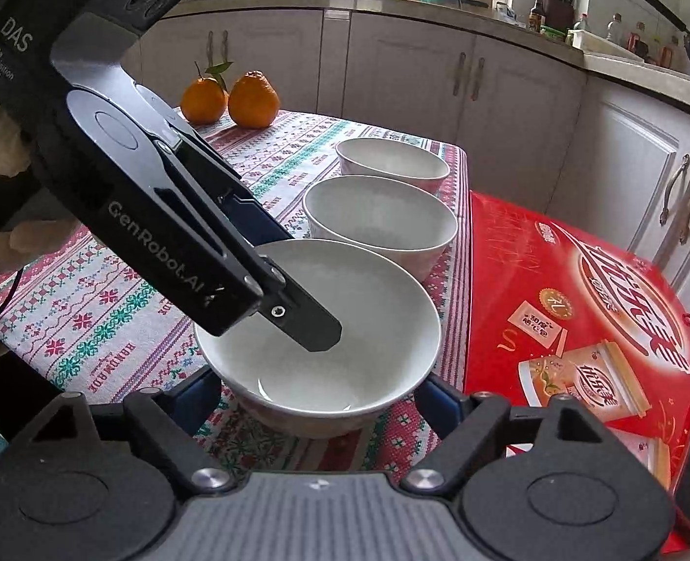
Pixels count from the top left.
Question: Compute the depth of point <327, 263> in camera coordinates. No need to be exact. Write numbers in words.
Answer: One hundred eighty millimetres.

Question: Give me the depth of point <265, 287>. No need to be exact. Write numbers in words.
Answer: One hundred nineteen millimetres.

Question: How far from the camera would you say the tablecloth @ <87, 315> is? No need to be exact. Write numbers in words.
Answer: Two hundred one millimetres.

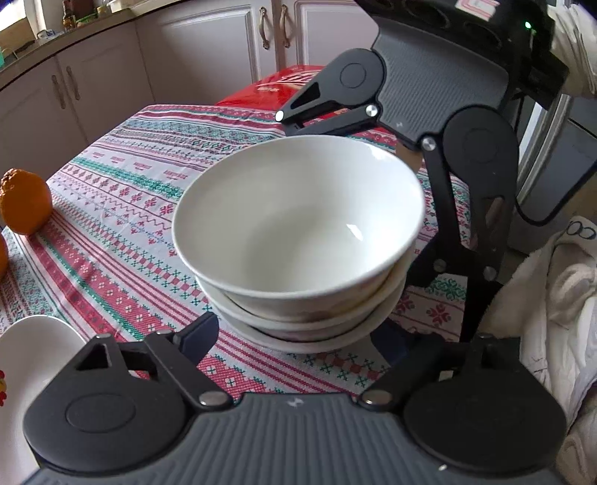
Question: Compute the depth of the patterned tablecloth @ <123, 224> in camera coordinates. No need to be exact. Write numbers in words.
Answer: Two hundred forty-four millimetres.

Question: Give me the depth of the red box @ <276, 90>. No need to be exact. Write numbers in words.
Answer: Four hundred sixty-eight millimetres.

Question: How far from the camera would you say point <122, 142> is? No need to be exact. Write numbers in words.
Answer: Three hundred sixty-eight millimetres.

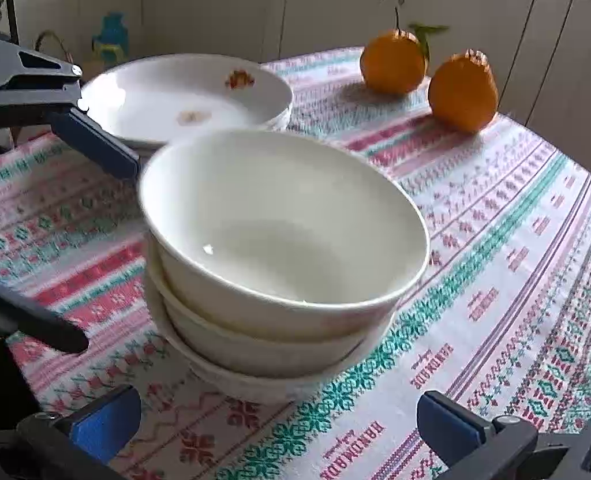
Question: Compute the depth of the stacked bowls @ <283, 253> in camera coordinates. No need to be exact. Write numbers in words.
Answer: Two hundred six millimetres.

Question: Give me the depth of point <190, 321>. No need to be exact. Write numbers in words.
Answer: One hundred thirty-nine millimetres.

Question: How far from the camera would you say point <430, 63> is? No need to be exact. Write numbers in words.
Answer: One thousand sixty-three millimetres.

